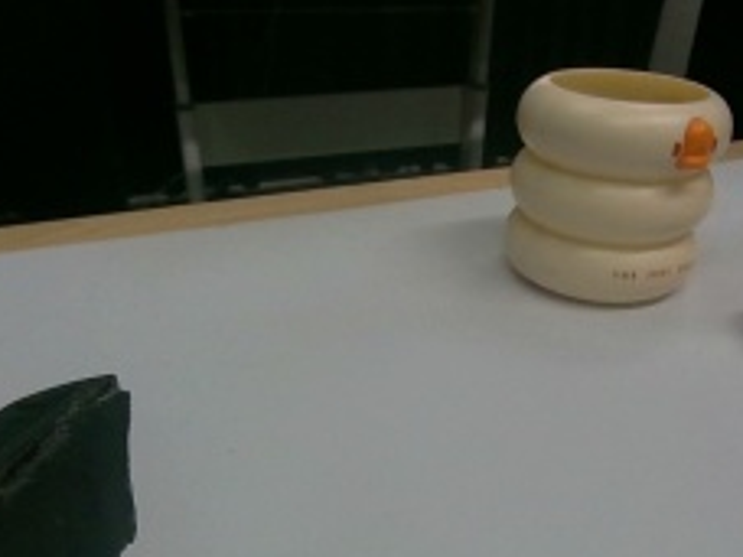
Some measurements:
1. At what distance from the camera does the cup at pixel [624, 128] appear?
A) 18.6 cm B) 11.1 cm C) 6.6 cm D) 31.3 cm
D)
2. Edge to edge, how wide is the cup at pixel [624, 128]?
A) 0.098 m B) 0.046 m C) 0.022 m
A)
